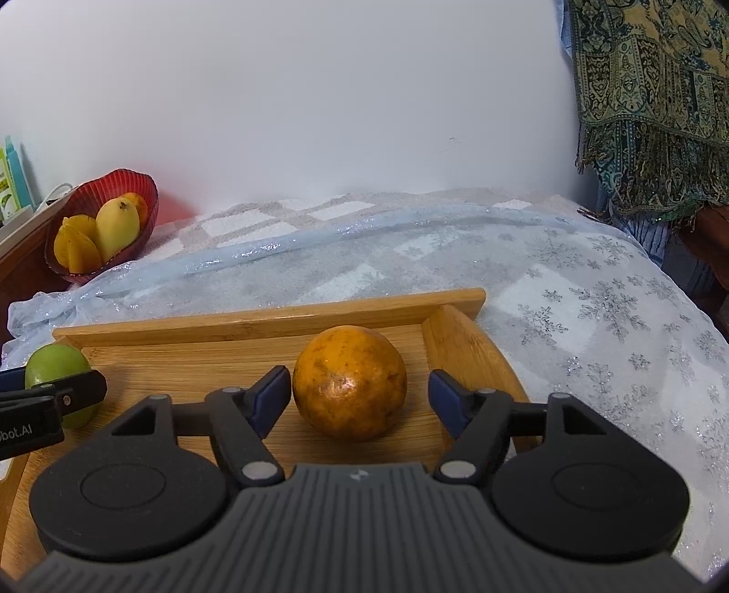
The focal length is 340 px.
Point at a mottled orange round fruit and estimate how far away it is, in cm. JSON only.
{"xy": [350, 377], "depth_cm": 13.4}
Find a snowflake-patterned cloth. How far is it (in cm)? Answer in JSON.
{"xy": [581, 311], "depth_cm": 22.4}
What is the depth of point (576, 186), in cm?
52.1
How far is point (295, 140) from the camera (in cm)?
49.8
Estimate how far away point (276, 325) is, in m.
0.217
